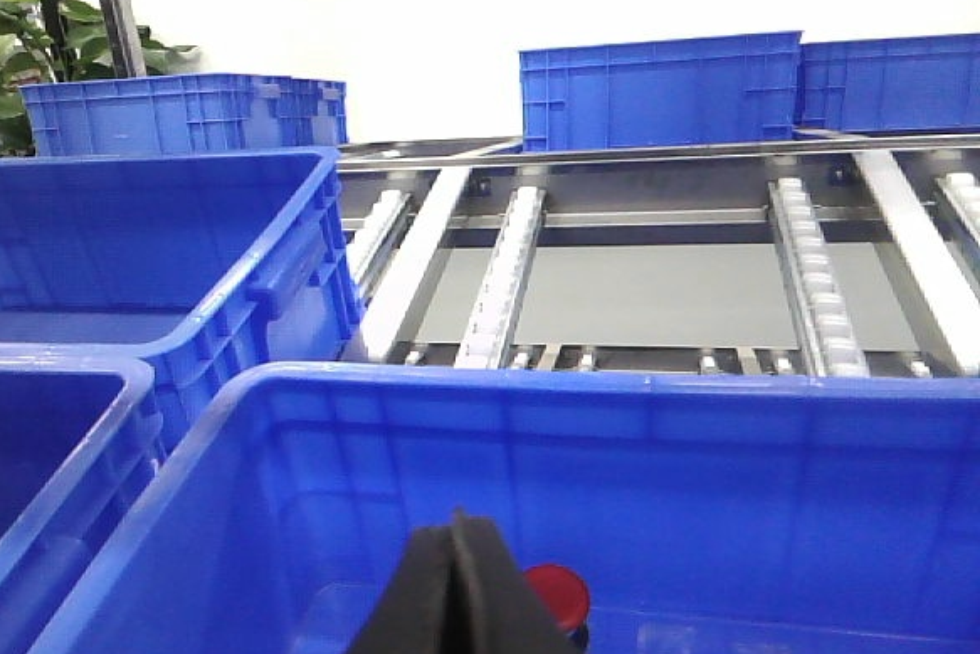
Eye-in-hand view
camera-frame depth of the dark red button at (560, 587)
Around 40.1 cm.
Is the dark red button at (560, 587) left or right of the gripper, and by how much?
5.5 cm right.
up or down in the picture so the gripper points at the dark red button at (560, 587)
Down.
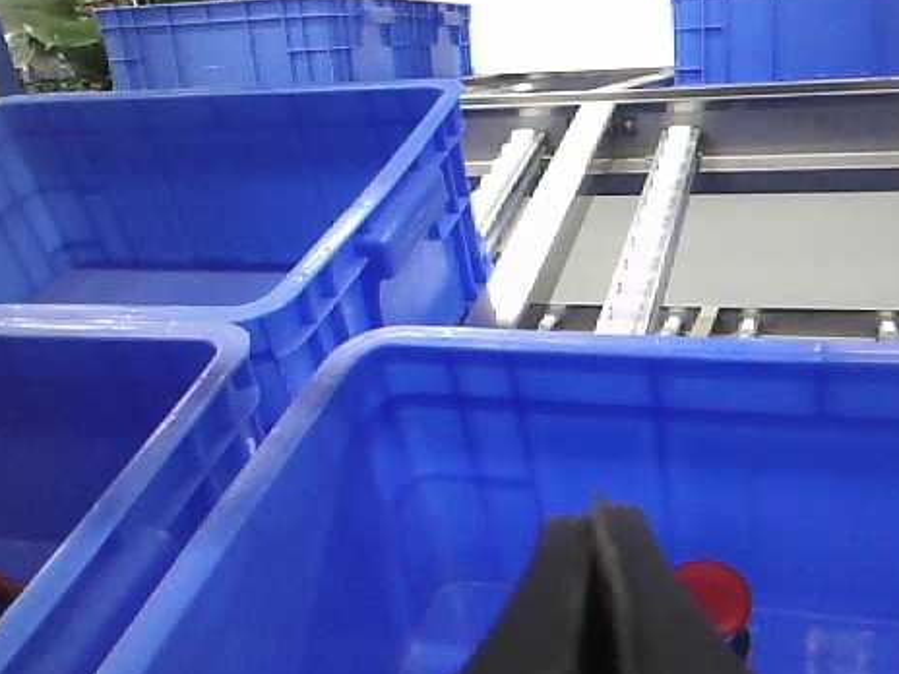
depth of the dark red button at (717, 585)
Around 40.2 cm.
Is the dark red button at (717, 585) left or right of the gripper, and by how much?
5.5 cm right.
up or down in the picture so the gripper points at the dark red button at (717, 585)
Down.
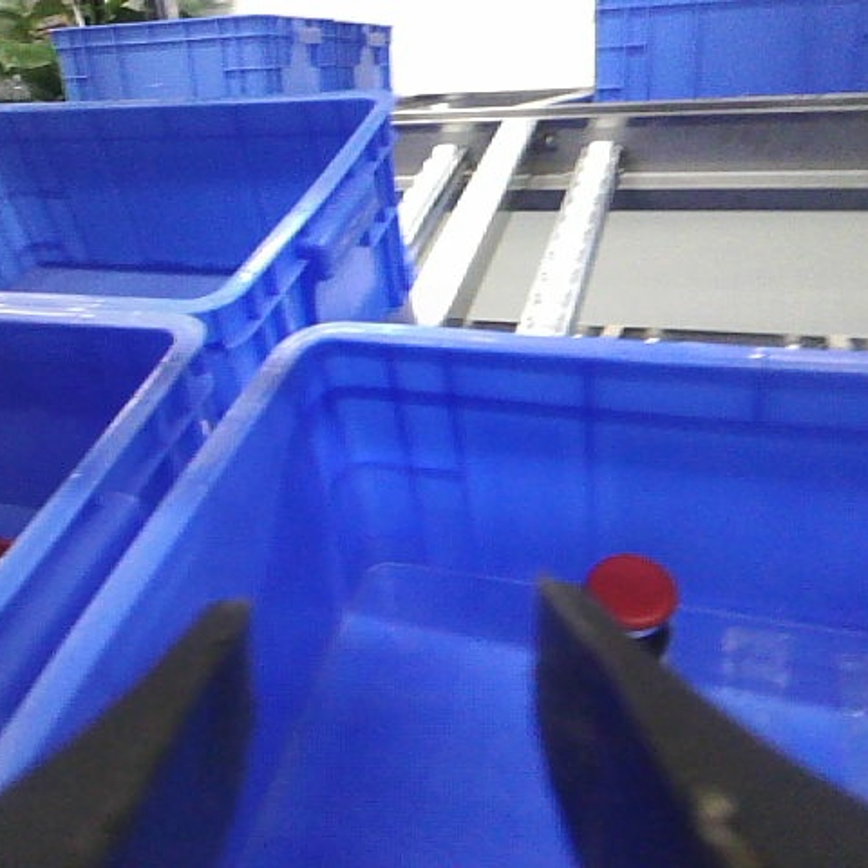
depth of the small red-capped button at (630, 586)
Around 38.9 cm.
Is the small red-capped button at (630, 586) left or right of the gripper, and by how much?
10.7 cm right.
